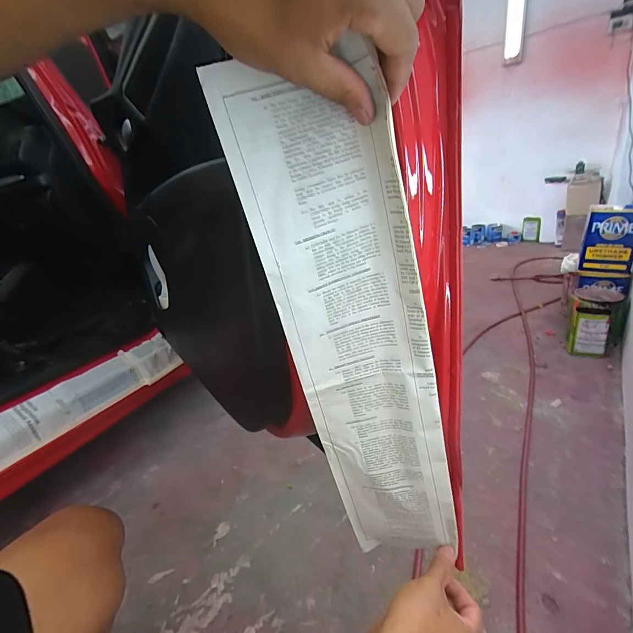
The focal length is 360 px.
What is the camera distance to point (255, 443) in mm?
1092

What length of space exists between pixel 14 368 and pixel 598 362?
1.939 metres

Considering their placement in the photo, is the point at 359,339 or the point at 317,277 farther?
the point at 359,339

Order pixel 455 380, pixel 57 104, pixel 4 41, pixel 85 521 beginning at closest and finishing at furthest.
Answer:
pixel 4 41
pixel 455 380
pixel 85 521
pixel 57 104

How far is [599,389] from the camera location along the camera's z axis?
1.153 metres

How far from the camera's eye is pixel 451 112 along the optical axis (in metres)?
0.299

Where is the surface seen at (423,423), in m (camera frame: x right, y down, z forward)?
(0.105, 0.105, 0.354)

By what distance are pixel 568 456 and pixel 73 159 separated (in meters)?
1.610

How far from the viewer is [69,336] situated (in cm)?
134.5

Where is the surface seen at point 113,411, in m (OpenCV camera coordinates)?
(-0.566, 0.266, 1.002)

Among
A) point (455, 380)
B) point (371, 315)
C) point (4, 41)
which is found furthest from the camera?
point (455, 380)

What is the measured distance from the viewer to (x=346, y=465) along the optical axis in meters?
0.394

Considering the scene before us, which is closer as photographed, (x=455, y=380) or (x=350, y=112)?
(x=350, y=112)

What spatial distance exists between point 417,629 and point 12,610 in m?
0.447

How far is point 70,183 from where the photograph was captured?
106.9cm

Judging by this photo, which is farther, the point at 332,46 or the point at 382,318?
the point at 382,318

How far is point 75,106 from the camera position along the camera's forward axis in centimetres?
103.7

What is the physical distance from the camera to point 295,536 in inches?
32.45

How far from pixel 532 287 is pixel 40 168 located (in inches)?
90.24

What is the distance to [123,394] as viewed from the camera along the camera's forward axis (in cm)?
103.2

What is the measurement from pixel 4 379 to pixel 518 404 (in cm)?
150.7

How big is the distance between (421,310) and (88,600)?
54.1 centimetres

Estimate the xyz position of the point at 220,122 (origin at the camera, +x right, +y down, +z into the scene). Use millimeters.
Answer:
(-65, -131, 242)
